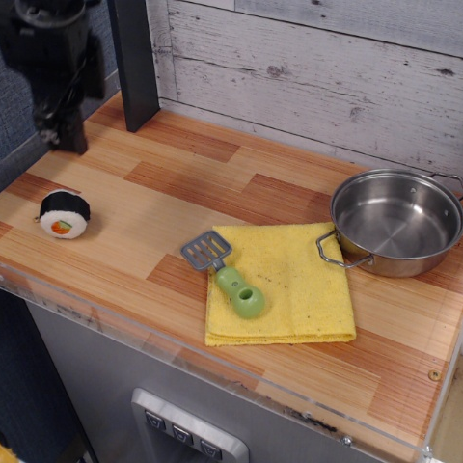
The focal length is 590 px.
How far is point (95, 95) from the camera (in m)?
0.457
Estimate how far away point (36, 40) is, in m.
0.359
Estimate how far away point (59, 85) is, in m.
0.378
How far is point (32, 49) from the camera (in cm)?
36.7
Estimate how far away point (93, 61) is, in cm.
42.2
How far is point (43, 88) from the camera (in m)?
0.375
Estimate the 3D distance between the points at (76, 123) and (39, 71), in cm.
4.0
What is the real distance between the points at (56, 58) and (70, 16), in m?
0.035
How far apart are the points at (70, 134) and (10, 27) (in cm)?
7.6
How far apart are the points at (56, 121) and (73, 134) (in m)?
0.015
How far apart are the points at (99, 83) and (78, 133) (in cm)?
6.6
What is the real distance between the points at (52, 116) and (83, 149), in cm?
5.5
